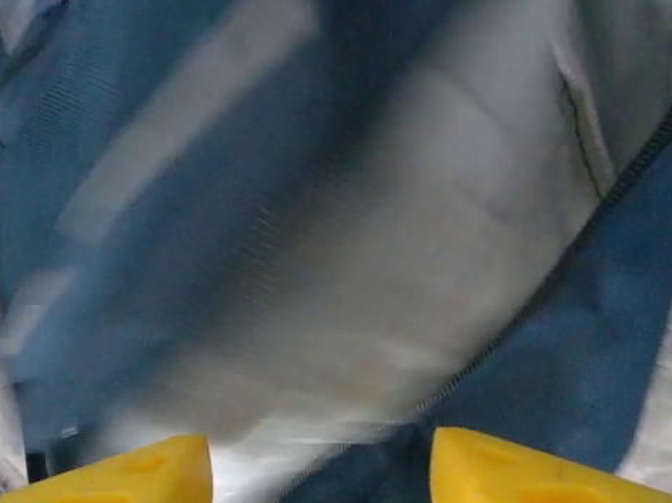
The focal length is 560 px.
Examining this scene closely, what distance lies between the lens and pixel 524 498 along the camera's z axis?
0.071 m

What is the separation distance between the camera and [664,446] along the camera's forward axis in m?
0.175

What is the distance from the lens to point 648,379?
17.6 centimetres

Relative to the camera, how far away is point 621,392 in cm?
17.3

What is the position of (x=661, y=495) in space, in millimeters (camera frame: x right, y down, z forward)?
(40, 30, 70)

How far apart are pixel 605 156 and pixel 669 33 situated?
0.042 meters

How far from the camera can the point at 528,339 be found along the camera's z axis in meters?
0.174

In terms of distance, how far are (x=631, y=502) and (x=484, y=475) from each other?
0.056ft

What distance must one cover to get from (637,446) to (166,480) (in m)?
0.161

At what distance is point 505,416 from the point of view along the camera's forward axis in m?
0.177

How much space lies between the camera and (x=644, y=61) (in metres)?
0.174

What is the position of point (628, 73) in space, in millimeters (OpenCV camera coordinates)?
(90, -55, 174)

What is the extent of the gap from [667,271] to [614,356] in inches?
1.23

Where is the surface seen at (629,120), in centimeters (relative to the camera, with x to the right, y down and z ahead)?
(9.2, -4.1, 17.6)

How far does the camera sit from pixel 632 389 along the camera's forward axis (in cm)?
17.4

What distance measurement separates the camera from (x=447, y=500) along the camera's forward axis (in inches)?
3.47
